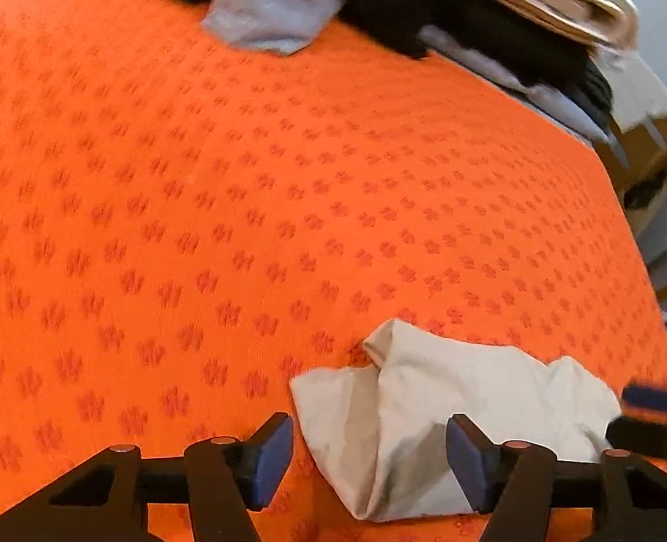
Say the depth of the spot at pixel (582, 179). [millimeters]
It's roughly 469mm from the lens.
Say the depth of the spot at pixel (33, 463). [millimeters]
It's roughly 131mm from the lens.
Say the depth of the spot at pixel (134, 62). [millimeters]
It's roughly 270mm from the lens.
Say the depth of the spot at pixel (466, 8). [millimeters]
It's roughly 445mm from the lens.
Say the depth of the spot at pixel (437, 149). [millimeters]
It's roughly 354mm from the lens.
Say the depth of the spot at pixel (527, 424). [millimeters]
It's roughly 186mm from the lens.
